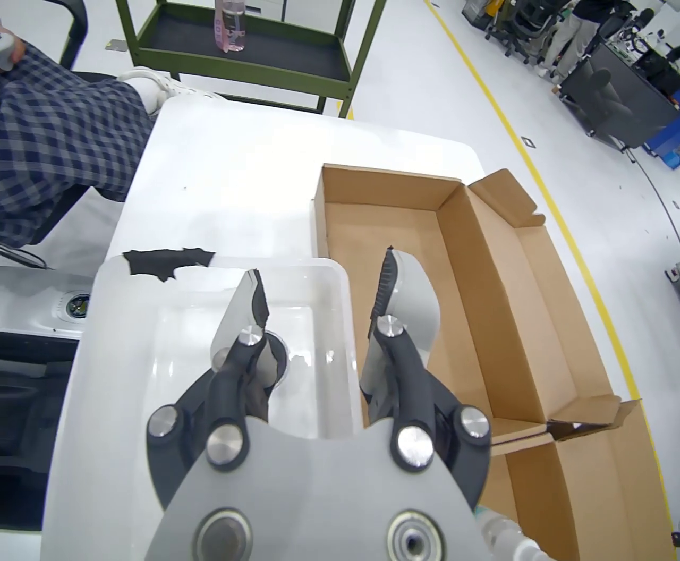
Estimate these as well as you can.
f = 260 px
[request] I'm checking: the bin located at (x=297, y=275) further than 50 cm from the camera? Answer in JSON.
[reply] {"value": false}
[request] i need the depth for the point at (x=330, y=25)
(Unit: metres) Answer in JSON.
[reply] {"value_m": 1.395}
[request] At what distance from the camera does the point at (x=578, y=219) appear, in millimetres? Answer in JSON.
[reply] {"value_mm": 1507}
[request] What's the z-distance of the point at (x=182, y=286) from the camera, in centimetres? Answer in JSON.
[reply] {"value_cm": 23.7}
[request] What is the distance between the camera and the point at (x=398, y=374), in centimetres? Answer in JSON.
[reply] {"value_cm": 7.4}
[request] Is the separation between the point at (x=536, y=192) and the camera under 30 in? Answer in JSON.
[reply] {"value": false}
